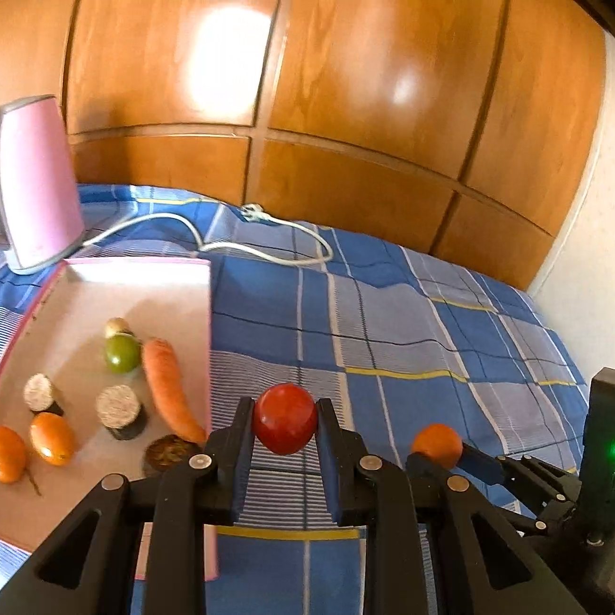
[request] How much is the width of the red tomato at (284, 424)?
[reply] 2.7 cm.
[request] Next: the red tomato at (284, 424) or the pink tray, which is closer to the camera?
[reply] The red tomato.
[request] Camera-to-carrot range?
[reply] 20.5 cm.
